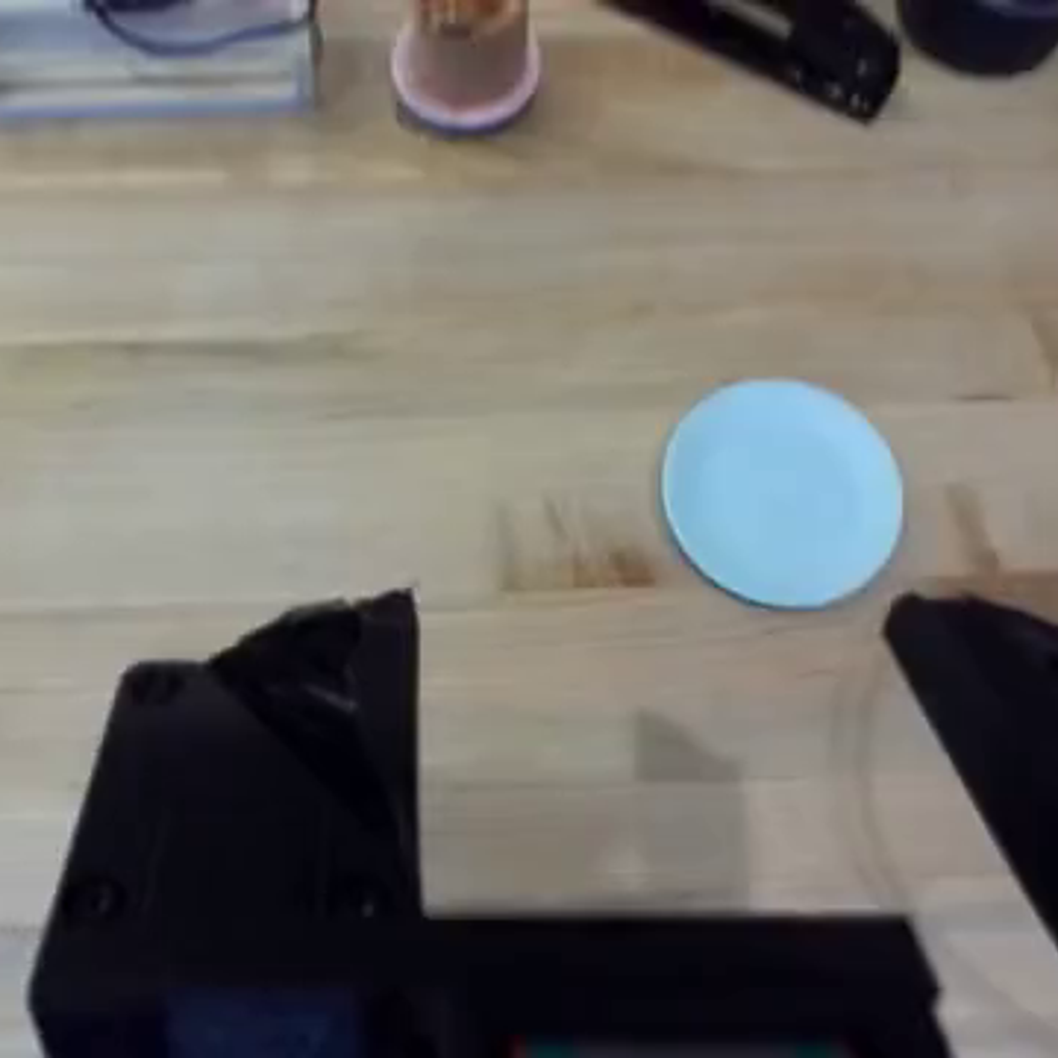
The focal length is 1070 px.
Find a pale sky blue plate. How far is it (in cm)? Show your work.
Pixel: (783, 492)
Opposite edges: (659, 495), (903, 495)
Span in the image = 903 - 659 = 244 px
True span ~ 11.6 cm
Depth = focal length * true span / span in the image = 1070 * 11.6 / 244 = 50.9 cm
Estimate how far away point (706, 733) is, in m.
0.487
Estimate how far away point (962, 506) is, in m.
0.518
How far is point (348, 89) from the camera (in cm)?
58.6
